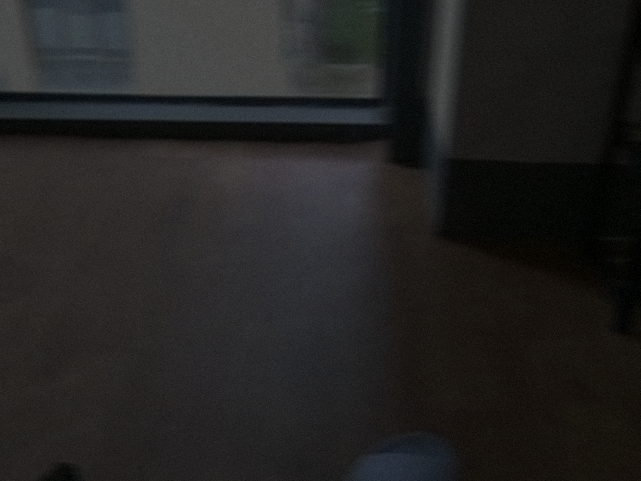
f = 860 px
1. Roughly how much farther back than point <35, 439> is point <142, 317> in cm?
Approx. 19.8 centimeters
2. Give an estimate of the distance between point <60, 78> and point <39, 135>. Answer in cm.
Approx. 15.1 centimeters
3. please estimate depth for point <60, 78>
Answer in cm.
Approx. 169.1 centimeters
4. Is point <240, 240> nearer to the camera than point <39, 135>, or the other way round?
Point <240, 240>
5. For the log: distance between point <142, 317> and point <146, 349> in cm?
Approx. 7.2 centimeters
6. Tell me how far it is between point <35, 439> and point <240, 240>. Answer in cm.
Approx. 45.4 centimeters
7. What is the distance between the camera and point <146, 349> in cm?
Approx. 94.8 centimeters
